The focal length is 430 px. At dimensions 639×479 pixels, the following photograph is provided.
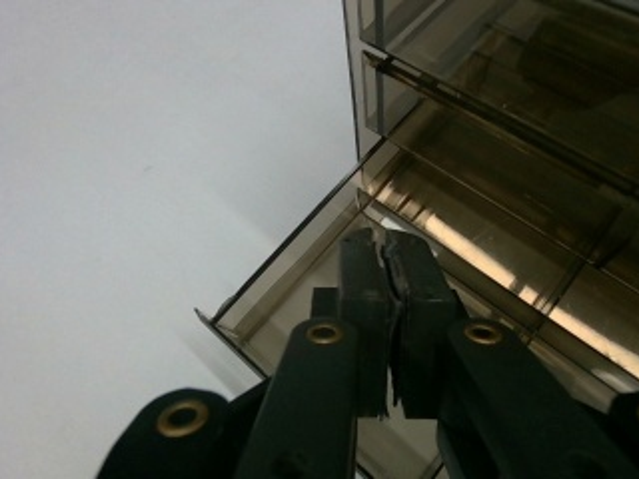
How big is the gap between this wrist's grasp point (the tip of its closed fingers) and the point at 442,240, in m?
0.06

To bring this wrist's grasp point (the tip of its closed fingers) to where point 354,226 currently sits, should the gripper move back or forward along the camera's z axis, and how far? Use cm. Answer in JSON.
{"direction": "forward", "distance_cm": 5.4}

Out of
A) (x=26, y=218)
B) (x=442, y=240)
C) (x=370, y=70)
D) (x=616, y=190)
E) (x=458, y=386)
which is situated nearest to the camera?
(x=458, y=386)

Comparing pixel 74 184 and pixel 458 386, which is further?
pixel 74 184

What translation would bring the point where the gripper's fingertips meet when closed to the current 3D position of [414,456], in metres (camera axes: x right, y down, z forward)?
(0.014, 0.058, 0.018)

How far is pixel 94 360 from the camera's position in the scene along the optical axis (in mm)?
160

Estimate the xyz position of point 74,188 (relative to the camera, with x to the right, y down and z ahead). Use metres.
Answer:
(-0.107, -0.022, 0.196)

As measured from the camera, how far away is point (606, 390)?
0.423ft

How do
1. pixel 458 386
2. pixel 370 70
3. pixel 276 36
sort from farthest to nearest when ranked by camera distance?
pixel 276 36, pixel 370 70, pixel 458 386

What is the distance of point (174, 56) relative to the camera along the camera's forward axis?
22.4cm

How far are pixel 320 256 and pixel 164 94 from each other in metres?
0.12

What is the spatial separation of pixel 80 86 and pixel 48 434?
0.535 ft

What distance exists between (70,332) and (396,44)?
0.497 feet

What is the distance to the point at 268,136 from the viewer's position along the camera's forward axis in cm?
19.3

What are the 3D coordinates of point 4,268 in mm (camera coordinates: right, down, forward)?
(-128, 12, 182)

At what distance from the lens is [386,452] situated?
0.13m

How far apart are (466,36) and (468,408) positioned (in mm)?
72

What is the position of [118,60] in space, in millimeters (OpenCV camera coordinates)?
(-103, -92, 228)

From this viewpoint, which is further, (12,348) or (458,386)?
(12,348)

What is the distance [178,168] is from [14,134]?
9.0 centimetres

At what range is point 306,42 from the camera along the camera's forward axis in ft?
0.71

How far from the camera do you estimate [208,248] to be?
0.567 ft

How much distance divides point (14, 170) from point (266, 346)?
149 millimetres

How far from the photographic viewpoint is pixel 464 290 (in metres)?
0.15

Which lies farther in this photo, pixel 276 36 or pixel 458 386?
pixel 276 36

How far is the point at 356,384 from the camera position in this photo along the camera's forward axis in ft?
0.20

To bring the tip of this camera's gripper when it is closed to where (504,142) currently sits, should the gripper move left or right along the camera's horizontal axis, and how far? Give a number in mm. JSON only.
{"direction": "right", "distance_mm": 29}
